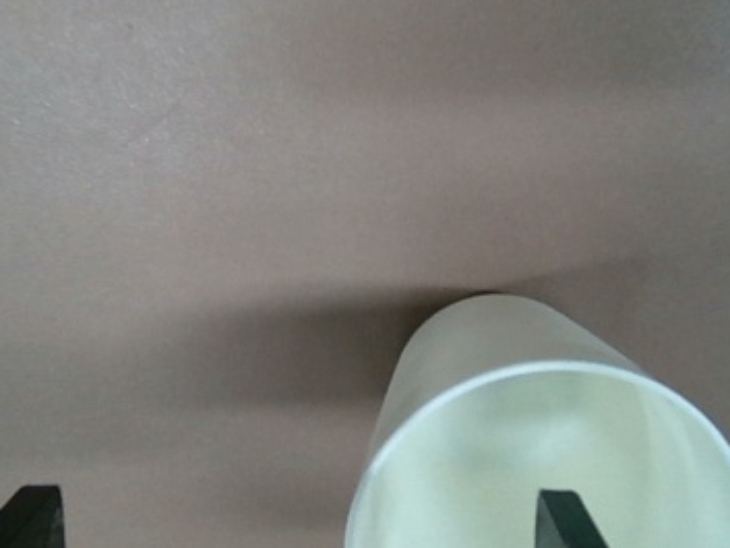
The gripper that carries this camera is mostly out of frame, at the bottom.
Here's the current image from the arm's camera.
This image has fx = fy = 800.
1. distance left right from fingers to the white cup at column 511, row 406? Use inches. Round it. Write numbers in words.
right by two inches
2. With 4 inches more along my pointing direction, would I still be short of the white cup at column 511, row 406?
no
